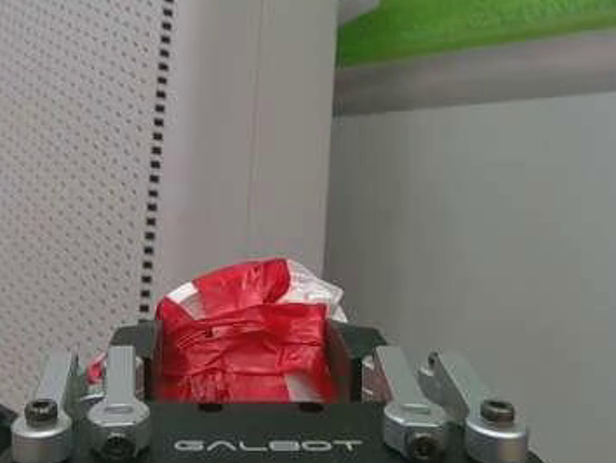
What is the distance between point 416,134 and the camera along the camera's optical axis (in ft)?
3.555

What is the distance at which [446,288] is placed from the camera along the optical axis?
3.439 ft

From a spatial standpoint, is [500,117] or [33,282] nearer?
[33,282]

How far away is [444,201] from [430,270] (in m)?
0.107

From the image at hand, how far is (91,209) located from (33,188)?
0.111 meters

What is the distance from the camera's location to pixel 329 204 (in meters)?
1.169

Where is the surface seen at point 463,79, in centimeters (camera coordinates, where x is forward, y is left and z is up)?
(104.4, -22.9, 22.9)

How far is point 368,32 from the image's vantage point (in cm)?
114.0

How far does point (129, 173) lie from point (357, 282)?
21.79 inches

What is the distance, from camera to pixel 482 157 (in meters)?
1.023

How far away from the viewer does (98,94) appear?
69.5 centimetres

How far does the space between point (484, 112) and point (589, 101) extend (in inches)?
5.44

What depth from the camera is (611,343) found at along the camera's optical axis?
3.024 ft

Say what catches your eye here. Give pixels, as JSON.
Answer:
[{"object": "crumpled red-and-white wrapper", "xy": [244, 335]}]

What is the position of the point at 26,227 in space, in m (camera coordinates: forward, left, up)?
(0.757, 0.326, 0.004)

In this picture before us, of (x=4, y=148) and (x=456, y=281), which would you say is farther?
(x=456, y=281)

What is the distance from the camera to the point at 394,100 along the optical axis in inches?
43.59

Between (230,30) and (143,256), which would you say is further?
(230,30)
